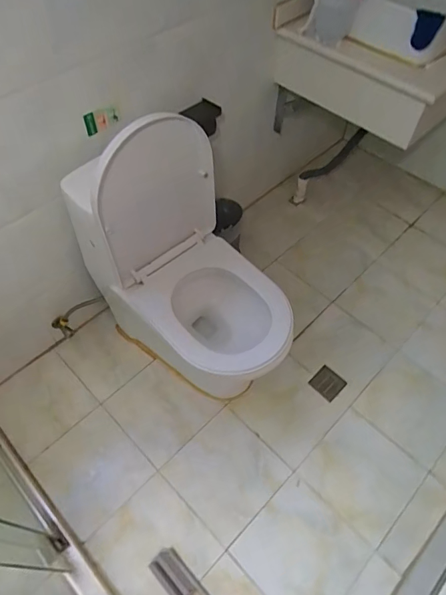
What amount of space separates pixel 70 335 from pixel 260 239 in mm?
937

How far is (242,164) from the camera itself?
183.1 centimetres

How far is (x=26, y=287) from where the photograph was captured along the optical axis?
1377 mm

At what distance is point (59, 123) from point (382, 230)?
1550 millimetres

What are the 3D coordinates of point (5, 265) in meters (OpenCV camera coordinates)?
(-0.659, -0.098, 1.276)

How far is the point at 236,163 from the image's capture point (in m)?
1.812

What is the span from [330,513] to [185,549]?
447 mm

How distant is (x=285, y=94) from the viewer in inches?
68.74

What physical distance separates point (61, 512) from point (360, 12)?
1.797m

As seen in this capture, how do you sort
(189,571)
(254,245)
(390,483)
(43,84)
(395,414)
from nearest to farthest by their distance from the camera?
(43,84)
(189,571)
(390,483)
(395,414)
(254,245)

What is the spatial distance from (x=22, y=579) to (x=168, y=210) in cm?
111.7

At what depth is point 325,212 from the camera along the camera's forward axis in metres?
2.114

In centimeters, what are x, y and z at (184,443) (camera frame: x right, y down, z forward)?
(-12.9, 49.0, 141.3)

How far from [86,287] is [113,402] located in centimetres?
42.3

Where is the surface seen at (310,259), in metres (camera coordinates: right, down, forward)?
(0.407, -0.178, 1.949)

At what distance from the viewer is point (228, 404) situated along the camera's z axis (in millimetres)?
1498

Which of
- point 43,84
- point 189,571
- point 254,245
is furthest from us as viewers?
point 254,245

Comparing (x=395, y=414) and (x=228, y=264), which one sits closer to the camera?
(x=228, y=264)

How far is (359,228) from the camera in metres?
2.064

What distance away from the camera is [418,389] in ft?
5.177

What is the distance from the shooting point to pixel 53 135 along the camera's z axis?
1130 mm

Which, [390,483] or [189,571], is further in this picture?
[390,483]

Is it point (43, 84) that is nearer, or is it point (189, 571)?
point (43, 84)
